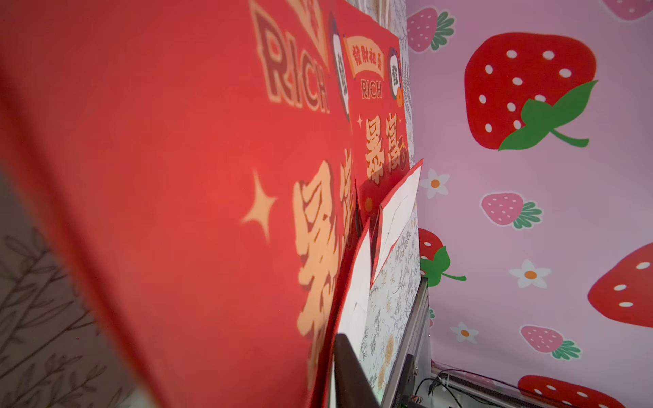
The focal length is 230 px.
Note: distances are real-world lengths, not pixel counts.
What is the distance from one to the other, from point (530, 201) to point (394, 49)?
1.161 ft

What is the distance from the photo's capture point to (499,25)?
0.369m

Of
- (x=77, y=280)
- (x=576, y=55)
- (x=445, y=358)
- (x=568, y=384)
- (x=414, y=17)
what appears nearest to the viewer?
(x=77, y=280)

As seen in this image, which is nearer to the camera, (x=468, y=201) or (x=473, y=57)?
(x=473, y=57)

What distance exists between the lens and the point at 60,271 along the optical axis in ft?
0.221

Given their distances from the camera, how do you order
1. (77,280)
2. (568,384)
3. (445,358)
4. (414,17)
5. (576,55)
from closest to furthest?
(77,280)
(576,55)
(414,17)
(568,384)
(445,358)

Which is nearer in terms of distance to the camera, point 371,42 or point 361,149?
point 361,149

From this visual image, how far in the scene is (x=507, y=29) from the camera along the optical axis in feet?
1.198

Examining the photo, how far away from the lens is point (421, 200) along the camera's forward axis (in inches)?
20.38

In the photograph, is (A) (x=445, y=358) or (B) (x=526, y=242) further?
(A) (x=445, y=358)

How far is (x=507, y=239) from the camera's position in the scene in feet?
1.476

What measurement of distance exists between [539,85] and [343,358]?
1.663 feet

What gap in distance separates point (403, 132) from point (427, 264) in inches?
13.71

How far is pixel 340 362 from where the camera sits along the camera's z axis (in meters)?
0.074

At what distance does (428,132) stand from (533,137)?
16.5cm

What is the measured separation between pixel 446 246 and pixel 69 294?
1.914 ft

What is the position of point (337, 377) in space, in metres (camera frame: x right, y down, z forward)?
(0.006, 0.048, 0.070)

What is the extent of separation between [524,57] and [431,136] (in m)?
0.166

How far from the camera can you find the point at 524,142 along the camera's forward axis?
39.3 cm

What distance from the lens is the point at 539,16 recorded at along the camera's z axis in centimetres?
34.4

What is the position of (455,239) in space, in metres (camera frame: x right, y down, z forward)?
(0.303, 0.057, 0.504)

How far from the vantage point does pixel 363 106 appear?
0.198m

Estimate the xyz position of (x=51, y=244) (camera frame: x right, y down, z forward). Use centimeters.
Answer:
(-7.5, 0.9, 6.4)
